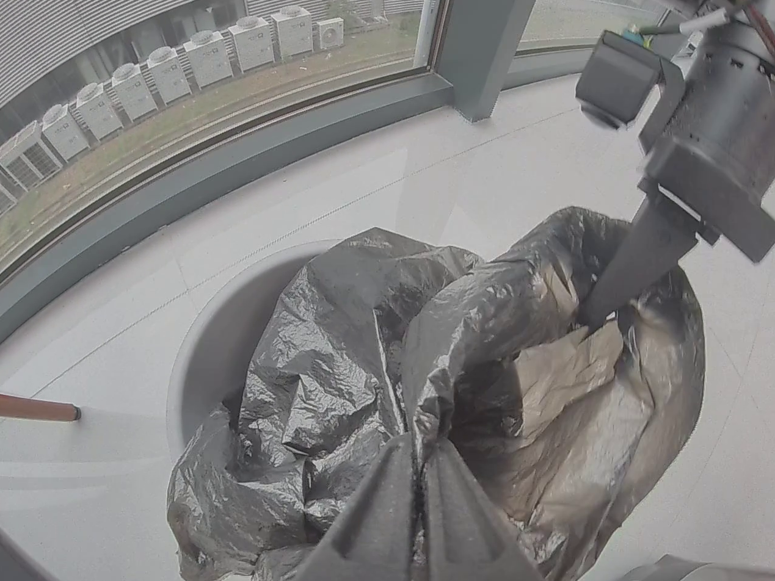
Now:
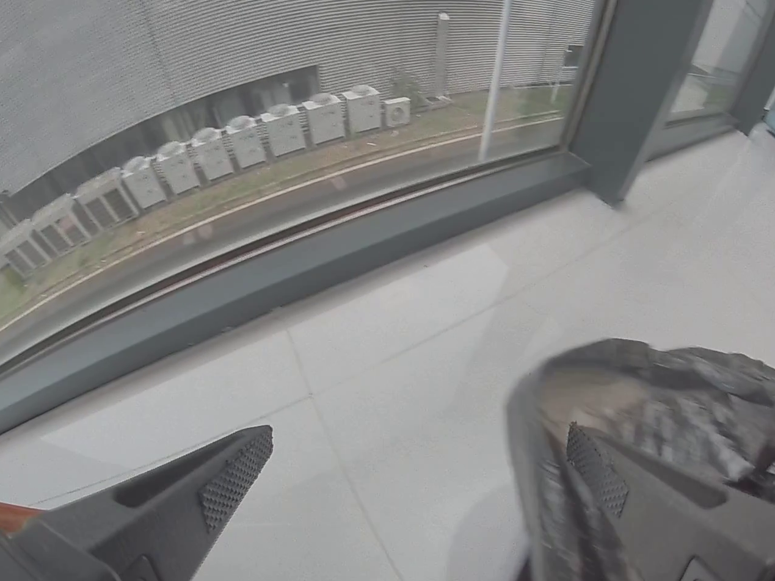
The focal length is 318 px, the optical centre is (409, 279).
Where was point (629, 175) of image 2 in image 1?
[484, 93]
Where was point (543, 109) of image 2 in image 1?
[406, 34]
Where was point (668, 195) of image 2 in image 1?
[542, 114]
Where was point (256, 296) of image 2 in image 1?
[146, 216]
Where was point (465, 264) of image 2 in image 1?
[319, 176]
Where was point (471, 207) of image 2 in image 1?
[325, 127]
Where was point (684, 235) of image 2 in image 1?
[548, 149]
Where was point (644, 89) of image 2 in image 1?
[493, 12]
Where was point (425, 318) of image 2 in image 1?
[280, 222]
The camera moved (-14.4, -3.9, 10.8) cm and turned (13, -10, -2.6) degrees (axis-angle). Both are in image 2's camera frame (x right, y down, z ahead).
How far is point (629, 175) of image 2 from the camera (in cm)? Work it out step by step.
Match in image 1: (484, 93)
Lens distortion: too large to triangulate
Estimated depth ≈ 53.4 cm
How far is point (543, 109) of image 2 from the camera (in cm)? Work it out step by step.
Match in image 1: (406, 34)
Lens distortion: too large to triangulate
Estimated depth ≈ 56.3 cm
